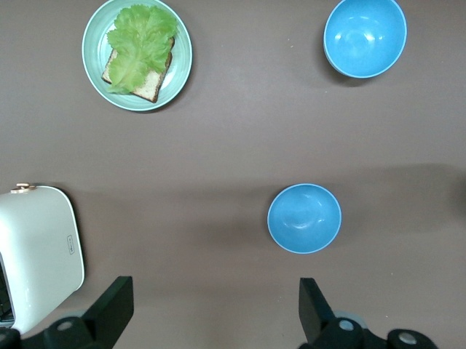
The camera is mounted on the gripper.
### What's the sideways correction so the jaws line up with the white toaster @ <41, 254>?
Maybe 31.5cm left.

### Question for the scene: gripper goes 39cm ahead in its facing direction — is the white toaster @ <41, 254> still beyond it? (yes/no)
no

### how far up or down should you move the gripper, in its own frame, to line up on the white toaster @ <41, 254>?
The gripper should go 9.4cm down.

